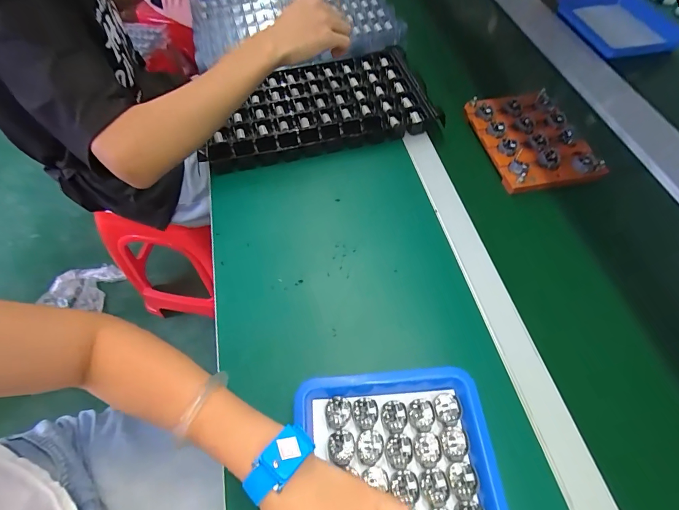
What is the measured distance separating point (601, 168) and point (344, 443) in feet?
1.65

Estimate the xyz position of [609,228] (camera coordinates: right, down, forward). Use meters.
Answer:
(0.978, -0.097, 1.359)

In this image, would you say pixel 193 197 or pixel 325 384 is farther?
pixel 193 197

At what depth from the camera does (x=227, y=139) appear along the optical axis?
0.55 m

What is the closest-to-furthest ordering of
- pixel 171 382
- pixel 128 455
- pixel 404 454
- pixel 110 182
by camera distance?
pixel 171 382 → pixel 404 454 → pixel 128 455 → pixel 110 182

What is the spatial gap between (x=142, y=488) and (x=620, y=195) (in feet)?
5.32

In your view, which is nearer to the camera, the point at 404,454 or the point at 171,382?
the point at 171,382

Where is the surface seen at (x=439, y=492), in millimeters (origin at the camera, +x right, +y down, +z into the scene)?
(87, 207, 327)

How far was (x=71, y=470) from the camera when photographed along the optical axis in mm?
399

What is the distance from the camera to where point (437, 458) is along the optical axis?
0.34 m

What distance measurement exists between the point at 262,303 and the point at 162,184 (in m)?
0.36

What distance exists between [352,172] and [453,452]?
1.208 feet

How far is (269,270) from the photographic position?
1.485 ft

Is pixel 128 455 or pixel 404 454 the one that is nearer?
pixel 404 454

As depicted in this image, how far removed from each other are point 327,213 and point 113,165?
10.26 inches

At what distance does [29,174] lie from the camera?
1.47m

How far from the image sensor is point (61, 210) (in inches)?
55.34

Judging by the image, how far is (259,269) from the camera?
0.45 meters

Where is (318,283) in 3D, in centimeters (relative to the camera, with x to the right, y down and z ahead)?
(-2.6, 3.5, 45.3)

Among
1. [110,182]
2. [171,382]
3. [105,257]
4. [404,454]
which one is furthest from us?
[105,257]

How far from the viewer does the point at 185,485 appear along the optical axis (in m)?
0.41

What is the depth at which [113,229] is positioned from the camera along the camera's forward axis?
0.86m

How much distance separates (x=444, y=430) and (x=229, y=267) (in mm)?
298
